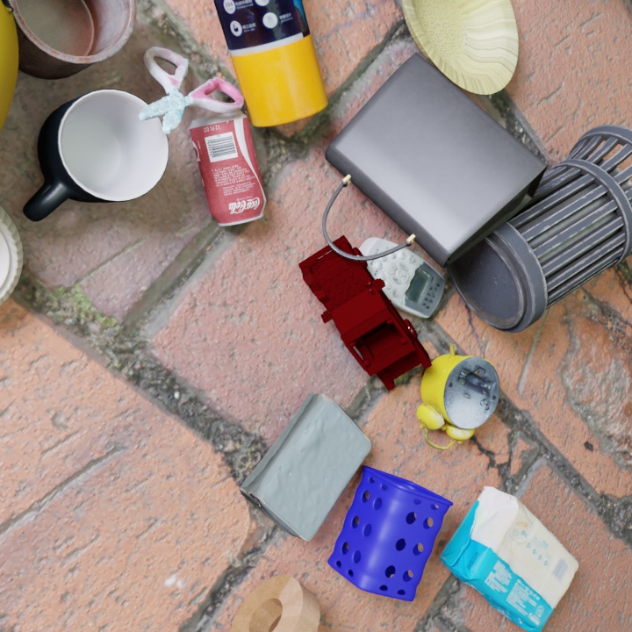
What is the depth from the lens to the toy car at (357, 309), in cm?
82.3
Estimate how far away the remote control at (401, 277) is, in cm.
87.1
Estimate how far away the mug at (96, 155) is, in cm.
64.7
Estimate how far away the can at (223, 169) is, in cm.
73.7
